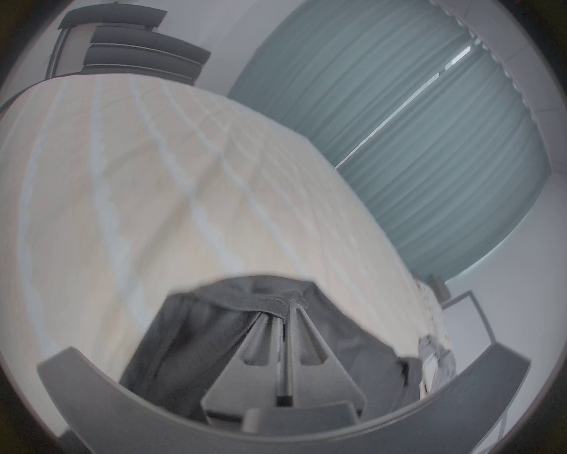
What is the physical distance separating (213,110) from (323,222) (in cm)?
35.4

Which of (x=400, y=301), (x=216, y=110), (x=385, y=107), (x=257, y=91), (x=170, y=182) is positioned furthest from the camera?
(x=257, y=91)

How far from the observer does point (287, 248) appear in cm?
18.1

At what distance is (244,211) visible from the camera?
0.17 metres

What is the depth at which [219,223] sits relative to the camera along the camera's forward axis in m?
0.14

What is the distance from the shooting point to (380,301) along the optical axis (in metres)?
0.28

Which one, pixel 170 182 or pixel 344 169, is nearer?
pixel 170 182

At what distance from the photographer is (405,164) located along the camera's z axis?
1023 millimetres

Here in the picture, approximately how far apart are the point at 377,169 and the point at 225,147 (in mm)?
1358

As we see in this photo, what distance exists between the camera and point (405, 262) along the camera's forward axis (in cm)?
129.2

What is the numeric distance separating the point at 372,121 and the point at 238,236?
1.49 m

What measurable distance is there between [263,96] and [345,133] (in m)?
0.99

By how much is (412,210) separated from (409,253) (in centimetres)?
44.1

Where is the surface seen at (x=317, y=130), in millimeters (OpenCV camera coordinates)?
(327, -896, 1262)

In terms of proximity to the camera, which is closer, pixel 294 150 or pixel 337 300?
pixel 337 300

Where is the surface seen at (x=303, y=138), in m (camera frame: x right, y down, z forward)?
(0.142, -0.612, 0.959)

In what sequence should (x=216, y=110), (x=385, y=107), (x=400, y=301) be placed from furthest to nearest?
(x=385, y=107), (x=400, y=301), (x=216, y=110)

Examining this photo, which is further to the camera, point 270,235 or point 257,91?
point 257,91

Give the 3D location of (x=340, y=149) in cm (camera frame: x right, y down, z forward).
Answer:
(52.0, -69.6, 123.4)

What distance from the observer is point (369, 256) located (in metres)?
0.40

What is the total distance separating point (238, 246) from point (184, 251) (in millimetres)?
48

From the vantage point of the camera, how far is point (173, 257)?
9.3 cm

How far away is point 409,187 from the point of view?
1.06m
